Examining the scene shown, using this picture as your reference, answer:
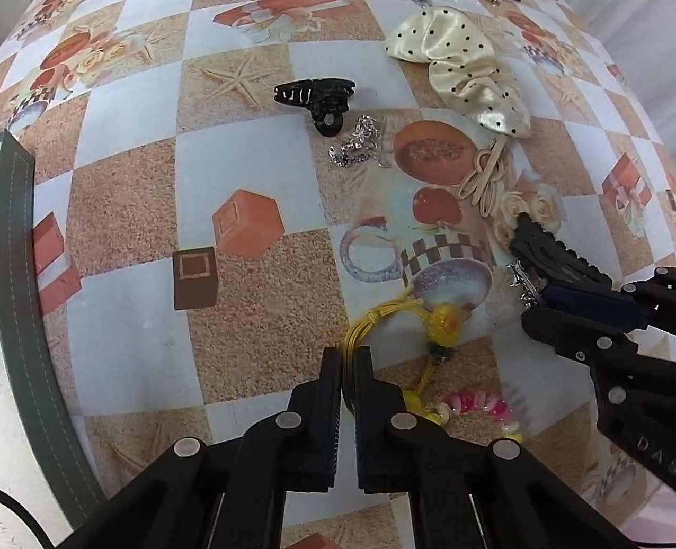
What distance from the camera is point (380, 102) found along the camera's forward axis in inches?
6.37

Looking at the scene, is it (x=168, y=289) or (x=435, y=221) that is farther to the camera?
(x=435, y=221)

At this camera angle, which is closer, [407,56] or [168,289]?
[168,289]

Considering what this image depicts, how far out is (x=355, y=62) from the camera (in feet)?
0.548

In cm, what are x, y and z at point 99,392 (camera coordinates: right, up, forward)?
(-10.7, -5.3, 11.1)

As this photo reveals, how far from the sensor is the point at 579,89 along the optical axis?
0.686 ft

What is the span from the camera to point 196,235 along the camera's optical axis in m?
0.133

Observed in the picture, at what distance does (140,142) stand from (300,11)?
0.142m

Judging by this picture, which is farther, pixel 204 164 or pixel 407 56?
pixel 407 56

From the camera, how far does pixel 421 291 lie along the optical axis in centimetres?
14.1

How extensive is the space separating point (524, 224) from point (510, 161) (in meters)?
0.044

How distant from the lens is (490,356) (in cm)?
14.0

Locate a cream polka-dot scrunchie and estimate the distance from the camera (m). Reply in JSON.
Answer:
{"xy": [456, 64], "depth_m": 0.135}

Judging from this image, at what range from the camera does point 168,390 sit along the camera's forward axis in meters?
0.117

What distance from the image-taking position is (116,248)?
126 mm

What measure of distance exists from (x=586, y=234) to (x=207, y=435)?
0.241 metres

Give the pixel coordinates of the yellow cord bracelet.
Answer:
(386, 309)

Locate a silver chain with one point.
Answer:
(357, 143)

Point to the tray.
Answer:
(16, 249)

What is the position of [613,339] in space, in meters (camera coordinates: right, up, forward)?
(0.110, -0.027, 0.095)

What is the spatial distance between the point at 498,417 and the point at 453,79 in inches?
6.70
